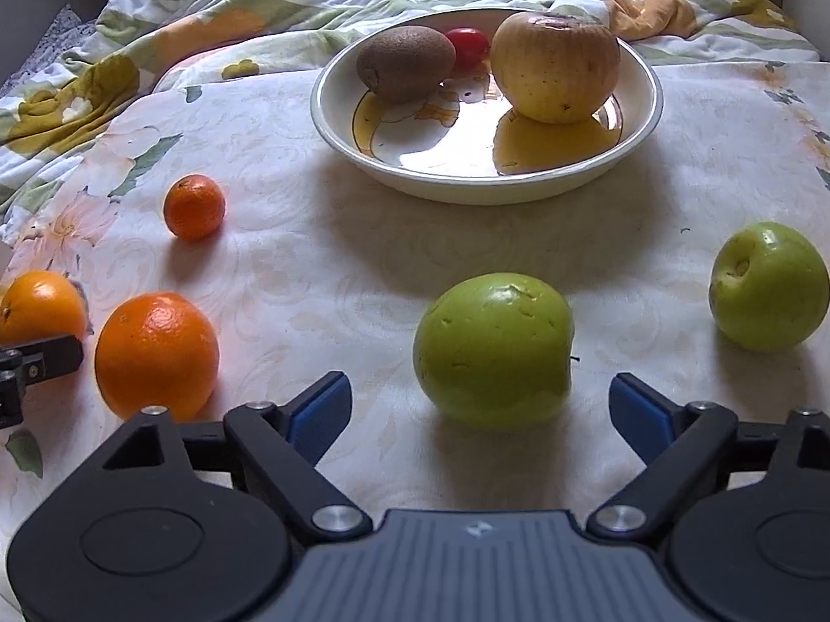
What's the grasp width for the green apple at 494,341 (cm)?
About 4.9 centimeters.
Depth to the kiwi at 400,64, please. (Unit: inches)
About 10.3 inches.
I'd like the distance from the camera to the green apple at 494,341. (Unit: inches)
About 5.5 inches.
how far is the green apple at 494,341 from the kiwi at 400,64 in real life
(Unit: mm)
About 192 millimeters.
